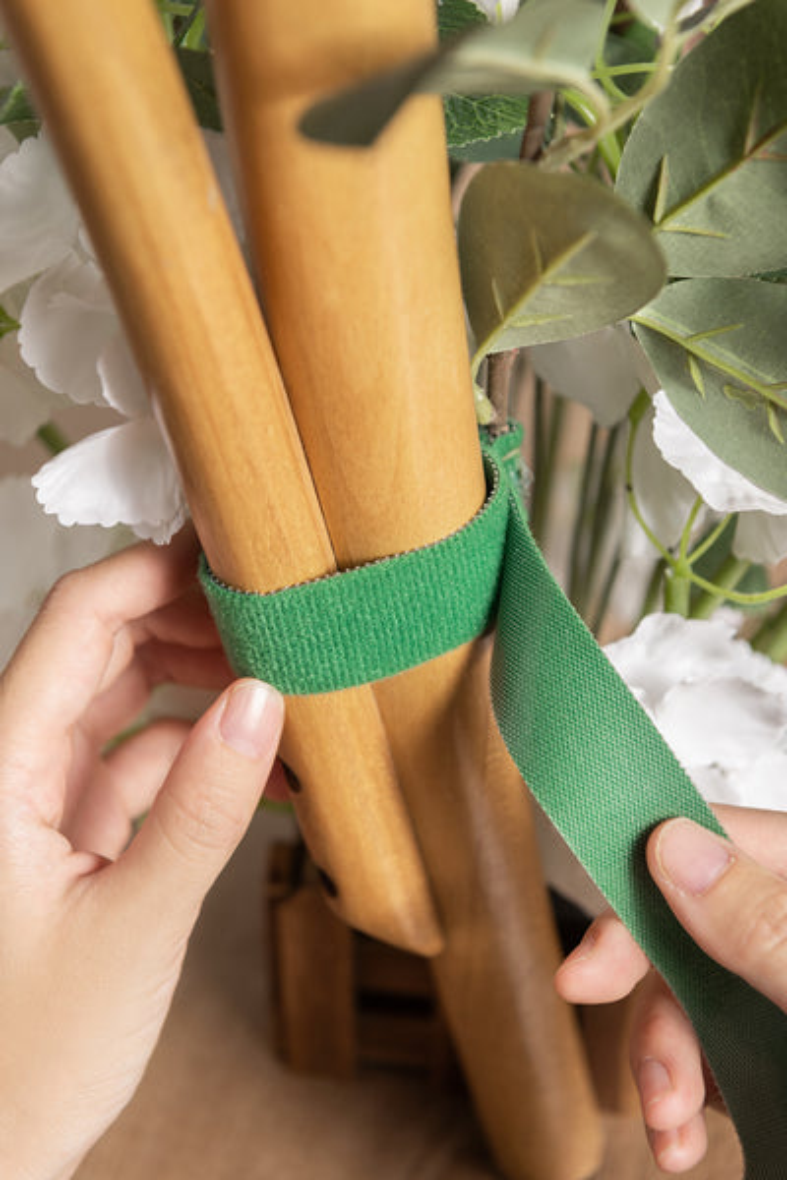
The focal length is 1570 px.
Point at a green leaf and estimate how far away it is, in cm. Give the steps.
Pixel: (549, 256)
Edge pixels: (459, 248), (664, 268)
Apparent span = √((664 - 459)² + (268 - 248)²) = 206 px
Real span ≈ 4.6 cm
Distance from the camera = focal length · real span / apparent span = 1570 · 4.6 / 206 = 35.1 cm
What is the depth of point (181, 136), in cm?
32.4
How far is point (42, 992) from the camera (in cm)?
44.1
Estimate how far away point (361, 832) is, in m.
0.45
